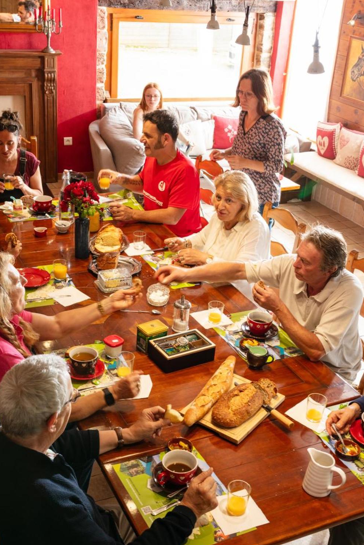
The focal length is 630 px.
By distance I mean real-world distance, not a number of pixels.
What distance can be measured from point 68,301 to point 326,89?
18.1 ft

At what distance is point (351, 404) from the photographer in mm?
2362

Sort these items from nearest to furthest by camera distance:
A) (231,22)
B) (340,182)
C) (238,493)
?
(238,493), (340,182), (231,22)

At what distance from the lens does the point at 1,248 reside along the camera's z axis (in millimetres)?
3539

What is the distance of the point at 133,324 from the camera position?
113 inches

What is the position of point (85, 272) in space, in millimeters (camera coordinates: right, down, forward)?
(-514, 3, 3345)

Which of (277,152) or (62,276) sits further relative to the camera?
(277,152)

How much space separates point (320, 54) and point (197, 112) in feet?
5.30

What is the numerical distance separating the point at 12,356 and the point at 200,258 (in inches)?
53.4

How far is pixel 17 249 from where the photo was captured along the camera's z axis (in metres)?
3.44

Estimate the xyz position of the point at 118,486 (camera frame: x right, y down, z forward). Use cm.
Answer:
(-21, 69, 200)

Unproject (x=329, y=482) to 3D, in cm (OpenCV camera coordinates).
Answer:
(47, 67, 200)

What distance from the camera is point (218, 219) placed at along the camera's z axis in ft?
11.9

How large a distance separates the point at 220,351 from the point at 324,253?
0.62 metres

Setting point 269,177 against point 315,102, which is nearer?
point 269,177

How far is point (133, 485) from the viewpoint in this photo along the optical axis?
2.01 m

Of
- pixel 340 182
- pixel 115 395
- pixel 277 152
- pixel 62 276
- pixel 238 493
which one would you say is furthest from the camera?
pixel 340 182

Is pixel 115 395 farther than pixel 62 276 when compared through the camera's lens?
No

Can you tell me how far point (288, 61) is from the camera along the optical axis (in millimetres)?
8102

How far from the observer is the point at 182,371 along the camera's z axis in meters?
2.58

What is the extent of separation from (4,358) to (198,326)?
946mm

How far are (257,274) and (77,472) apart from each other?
1.34 m

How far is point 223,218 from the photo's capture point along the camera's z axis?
11.4 feet
